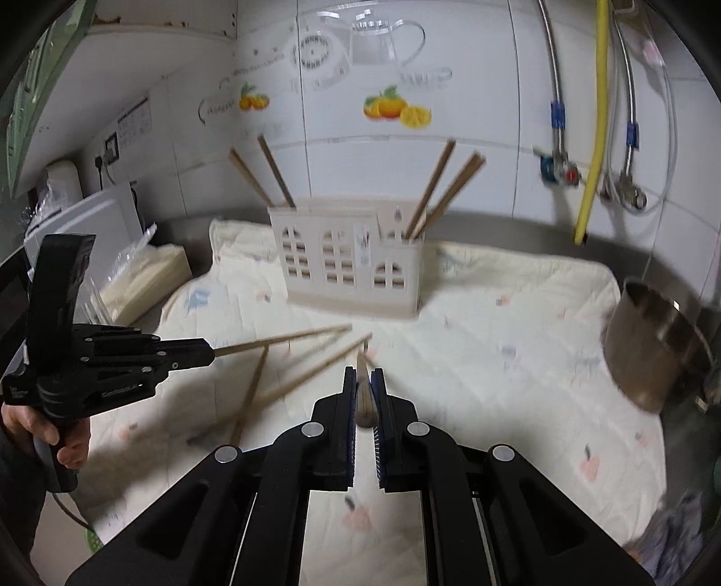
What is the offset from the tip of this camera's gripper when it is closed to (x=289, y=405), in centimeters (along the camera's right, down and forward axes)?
(-6.9, 6.0, 12.5)

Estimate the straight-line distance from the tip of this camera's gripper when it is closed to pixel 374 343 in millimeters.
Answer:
193

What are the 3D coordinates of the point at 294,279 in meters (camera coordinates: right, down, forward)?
(-0.089, -0.038, 0.374)

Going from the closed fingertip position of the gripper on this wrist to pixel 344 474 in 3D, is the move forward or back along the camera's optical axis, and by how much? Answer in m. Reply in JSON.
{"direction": "back", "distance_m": 0.066}

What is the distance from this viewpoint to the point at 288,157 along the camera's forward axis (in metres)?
0.407

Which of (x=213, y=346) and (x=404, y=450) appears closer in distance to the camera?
(x=404, y=450)

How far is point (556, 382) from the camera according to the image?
242mm

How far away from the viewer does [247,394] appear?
26.5cm

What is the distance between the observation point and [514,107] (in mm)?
271

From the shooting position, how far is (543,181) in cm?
32.0

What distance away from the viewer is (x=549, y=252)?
1.162ft

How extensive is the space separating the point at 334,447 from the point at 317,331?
0.278 meters

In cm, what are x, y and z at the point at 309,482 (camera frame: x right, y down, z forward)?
(-1.3, 4.7, 6.3)

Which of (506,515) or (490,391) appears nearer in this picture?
(506,515)

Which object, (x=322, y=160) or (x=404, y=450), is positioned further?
(x=322, y=160)

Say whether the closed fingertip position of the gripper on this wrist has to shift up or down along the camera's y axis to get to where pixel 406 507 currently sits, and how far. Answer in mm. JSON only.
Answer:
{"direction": "down", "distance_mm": 113}

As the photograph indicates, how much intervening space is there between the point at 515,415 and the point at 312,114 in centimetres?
48.1

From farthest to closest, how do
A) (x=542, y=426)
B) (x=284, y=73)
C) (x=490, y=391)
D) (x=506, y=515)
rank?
(x=284, y=73) → (x=490, y=391) → (x=542, y=426) → (x=506, y=515)

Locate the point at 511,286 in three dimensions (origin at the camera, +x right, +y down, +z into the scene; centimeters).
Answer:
(23.2, -3.1, 37.8)

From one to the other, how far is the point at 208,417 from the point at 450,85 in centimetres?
51.1

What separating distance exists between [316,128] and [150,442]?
47.8cm

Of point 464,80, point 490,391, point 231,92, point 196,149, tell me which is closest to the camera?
point 490,391

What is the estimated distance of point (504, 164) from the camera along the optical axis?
32.8 centimetres

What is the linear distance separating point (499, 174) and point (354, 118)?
0.757ft

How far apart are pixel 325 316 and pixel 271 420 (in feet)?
0.545

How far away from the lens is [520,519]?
0.038 metres

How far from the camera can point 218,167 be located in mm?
443
